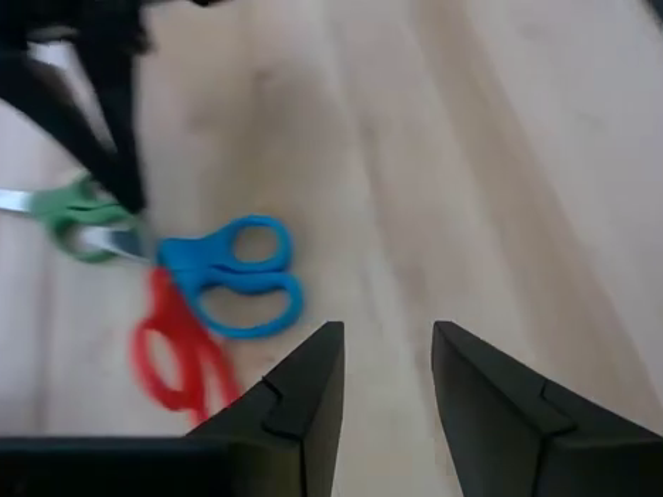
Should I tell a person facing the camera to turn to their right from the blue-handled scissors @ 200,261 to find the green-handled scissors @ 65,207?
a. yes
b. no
a
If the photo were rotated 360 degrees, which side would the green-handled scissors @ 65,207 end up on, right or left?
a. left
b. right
a
